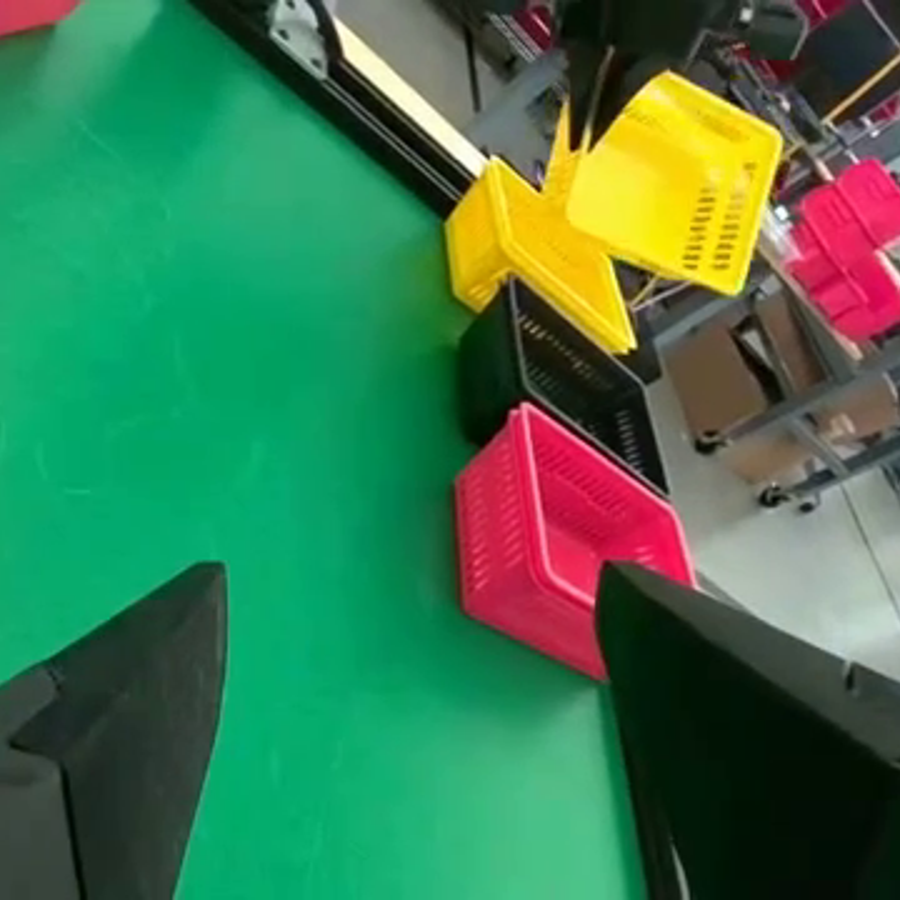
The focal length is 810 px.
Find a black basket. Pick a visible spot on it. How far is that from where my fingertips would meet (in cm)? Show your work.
Where the fingertips would meet: at (413, 592), depth ≈ 10.9 cm
Black basket: at (576, 376), depth ≈ 57.7 cm
Forward = object depth - fingertip depth = 57.7 - 10.9 = 46.8 cm
Right of the fingertips ≈ 16.2 cm
Down from the fingertips ≈ -7.4 cm
Straight-line distance = √(forward² + right² + down²) = √(46.8² + 16.2² + (-7.4)²) = 50.1 cm
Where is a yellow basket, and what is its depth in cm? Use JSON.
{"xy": [661, 191], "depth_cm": 55.5}
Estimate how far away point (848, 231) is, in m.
2.465
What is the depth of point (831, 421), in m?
3.303
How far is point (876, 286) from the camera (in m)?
2.564
